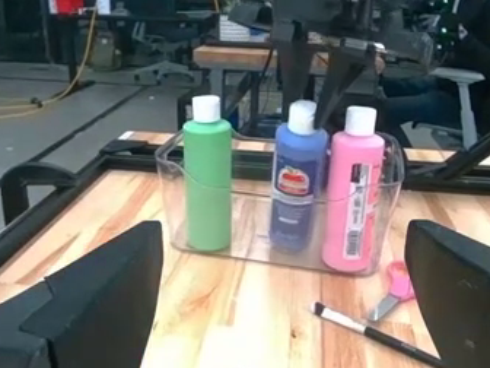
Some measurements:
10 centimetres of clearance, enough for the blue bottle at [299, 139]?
yes
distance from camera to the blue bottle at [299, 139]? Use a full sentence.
The z-distance from the camera to the blue bottle at [299, 139] is 44.3 centimetres.
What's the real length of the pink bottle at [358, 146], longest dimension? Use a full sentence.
The longest side of the pink bottle at [358, 146] is approximately 16.5 centimetres.
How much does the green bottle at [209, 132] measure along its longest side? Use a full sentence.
Taking its longest dimension, the green bottle at [209, 132] measures about 16.6 centimetres.
